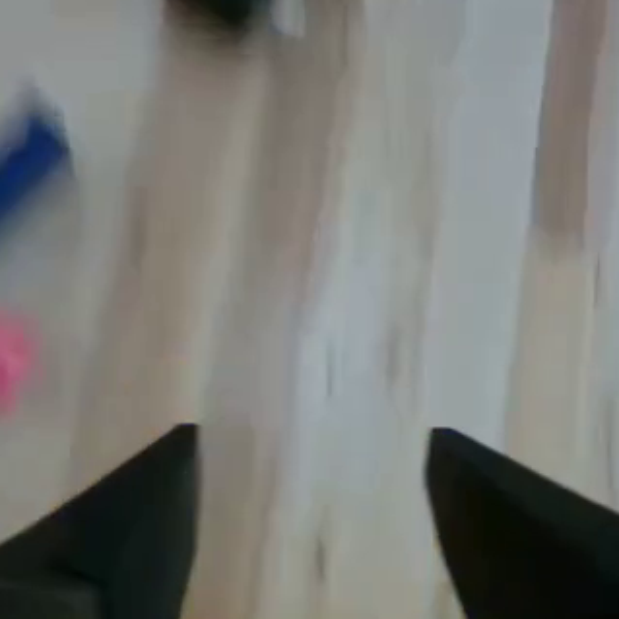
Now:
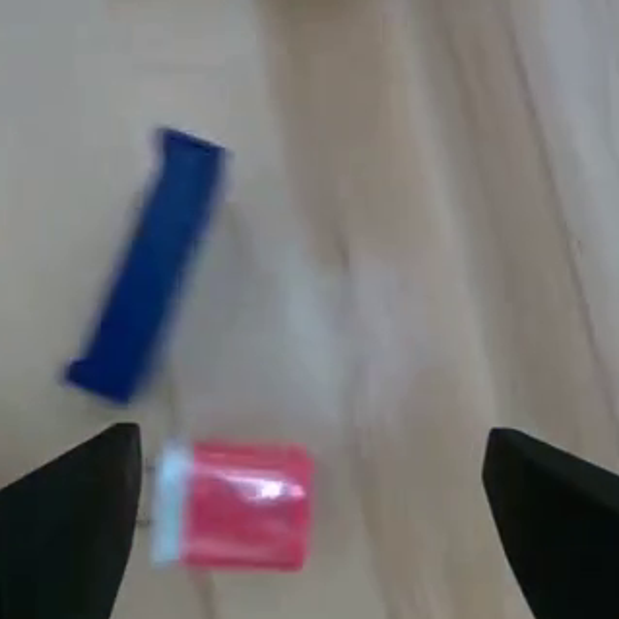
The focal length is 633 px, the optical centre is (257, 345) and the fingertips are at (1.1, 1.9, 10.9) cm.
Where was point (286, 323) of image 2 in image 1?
[79, 265]
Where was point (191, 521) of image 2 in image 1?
out of view
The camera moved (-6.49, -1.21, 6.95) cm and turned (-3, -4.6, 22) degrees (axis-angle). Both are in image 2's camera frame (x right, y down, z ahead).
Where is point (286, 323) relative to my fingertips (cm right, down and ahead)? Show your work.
Same point in image 1: (79, 265)
Lens distortion: small
Corrected for the turn = (79, 265) rotated by (3, 4.6, -22) degrees = (108, 296)
Shift in x = 108 − 286 = -178 px
Pixels from centre = 108 − 257 = -149 px
Depth = (focal length × move right − pixels from centre × move ahead) / shift = (633 × (-6.49) − (-149) × 6.95) / (-178) = (-4108.17 − (-1035.55)) / (-178) = -3072.62 / (-178) = 17.3 cm
Right of the camera = (x − centre x) × depth / focal length = (286 − 257) × 17.3 / 633 = 0.8 cm
Down from the camera = (y − centre y) × depth / focal length = (323 − 345) × 17.3 / 633 = -0.6 cm
From the fingertips = (right, down, depth) − fingertips = (0.8, -0.6, 17.3) − (1.1, 1.9, 10.9) = (-0.3, -2.5, 6.4) cm
Would closing now pinch that exact spot? no
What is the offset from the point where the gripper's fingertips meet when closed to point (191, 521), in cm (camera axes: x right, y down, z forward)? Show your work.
Same point in image 1: out of view, so can't triangulate
Estimated depth ≈ 13.5 cm
Right of the camera = (x − centre x) × depth / focal length = (191 − 257) × 13.5 / 633 = -1.4 cm
Down from the camera = (y − centre y) × depth / focal length = (521 − 345) × 13.5 / 633 = 3.8 cm
From the fingertips = (right, down, depth) − fingertips = (-1.4, 3.8, 13.5) − (1.1, 1.9, 10.9) = (-2.5, 1.9, 2.6) cm
Would closing now pinch that exact spot? no
